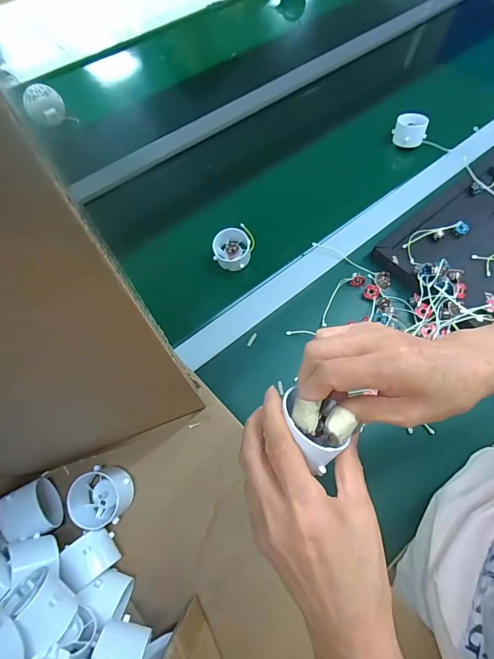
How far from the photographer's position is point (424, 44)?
0.94 metres

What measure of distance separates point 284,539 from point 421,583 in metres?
0.23

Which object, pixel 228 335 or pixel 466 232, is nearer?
pixel 228 335

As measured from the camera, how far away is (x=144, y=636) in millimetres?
288

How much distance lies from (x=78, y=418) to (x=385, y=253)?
0.67 meters

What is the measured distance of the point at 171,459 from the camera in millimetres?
375

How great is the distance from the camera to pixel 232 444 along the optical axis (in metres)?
0.38

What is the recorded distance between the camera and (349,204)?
0.70m

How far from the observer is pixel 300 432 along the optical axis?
0.22m

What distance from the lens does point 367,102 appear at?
1268mm

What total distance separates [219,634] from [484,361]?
322 mm

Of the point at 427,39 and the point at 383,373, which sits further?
the point at 427,39

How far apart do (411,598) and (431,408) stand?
0.23 meters

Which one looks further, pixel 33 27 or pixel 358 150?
pixel 33 27

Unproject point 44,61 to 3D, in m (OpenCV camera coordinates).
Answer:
(-0.529, -0.701, 0.947)

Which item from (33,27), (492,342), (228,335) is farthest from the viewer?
(33,27)

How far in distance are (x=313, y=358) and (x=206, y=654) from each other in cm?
26.4

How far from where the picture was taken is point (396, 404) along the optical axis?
219mm

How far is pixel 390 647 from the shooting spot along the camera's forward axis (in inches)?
7.46

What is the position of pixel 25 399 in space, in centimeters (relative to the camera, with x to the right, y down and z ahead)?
(-44.8, 14.1, 73.2)

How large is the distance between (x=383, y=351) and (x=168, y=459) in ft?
0.86

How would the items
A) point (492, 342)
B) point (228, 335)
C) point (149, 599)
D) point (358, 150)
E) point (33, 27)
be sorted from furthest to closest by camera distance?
1. point (33, 27)
2. point (358, 150)
3. point (228, 335)
4. point (149, 599)
5. point (492, 342)

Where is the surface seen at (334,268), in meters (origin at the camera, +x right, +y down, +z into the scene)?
(0.127, -0.089, 0.522)
